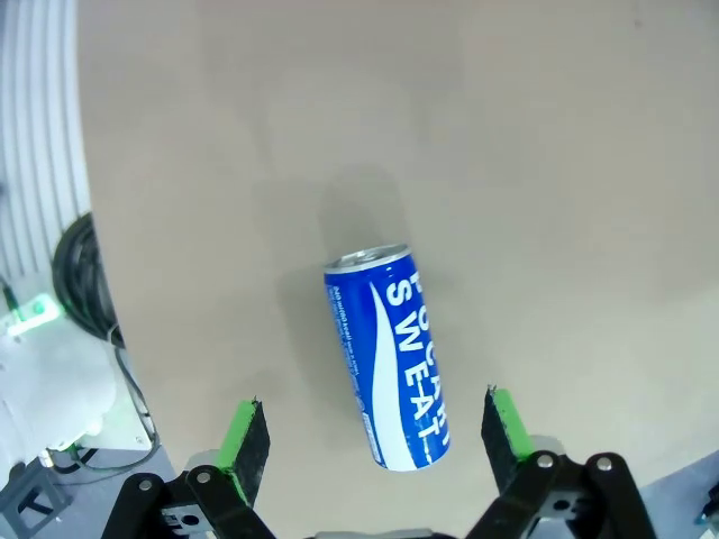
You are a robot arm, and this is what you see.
**Question:** Where along the depth axis is the spot at <311, 255>, counting from the camera?
**Answer:** Approximately 0.243 m

**Question:** How far does the camera sit from the spot at <12, 216>?
**Answer:** Approximately 0.333 m

**Question:** Checking: how far is the spot at <96, 195> from my camera right now?
**Answer:** Approximately 0.235 m

**Question:** How far away does the spot at <290, 341> sit from the point where this was shot?
**Answer:** Approximately 0.256 m

**Question:** Tell me how far it is between the spot at <12, 216> and the spot at <290, 341>.
**Answer:** Approximately 0.372 m

**Question:** Next, the distance between the spot at <311, 255> and the spot at <305, 117>.
**Answer:** Approximately 0.083 m

